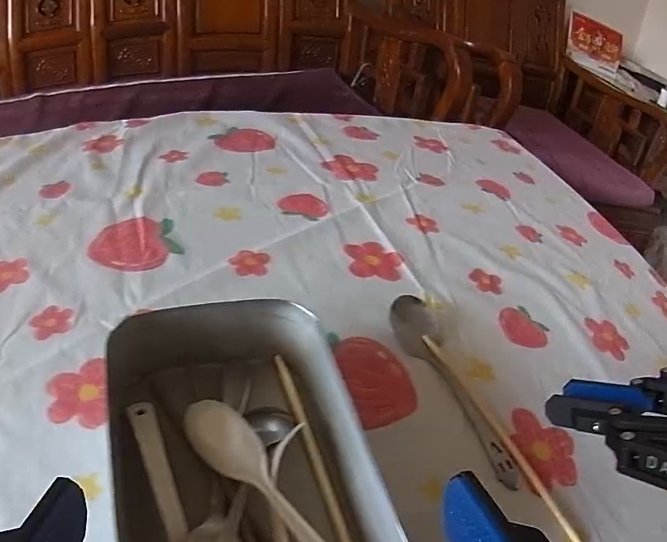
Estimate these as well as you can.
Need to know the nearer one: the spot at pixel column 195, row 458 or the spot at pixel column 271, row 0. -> The spot at pixel column 195, row 458.
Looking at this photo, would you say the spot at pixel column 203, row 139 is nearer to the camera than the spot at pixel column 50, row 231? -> No.
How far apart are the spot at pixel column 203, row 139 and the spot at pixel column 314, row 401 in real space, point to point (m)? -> ~0.405 m.
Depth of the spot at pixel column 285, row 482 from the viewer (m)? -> ~0.249 m.
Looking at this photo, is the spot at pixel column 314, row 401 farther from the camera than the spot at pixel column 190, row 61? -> No.
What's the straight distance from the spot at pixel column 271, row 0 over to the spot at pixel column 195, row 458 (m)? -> ~1.234 m.
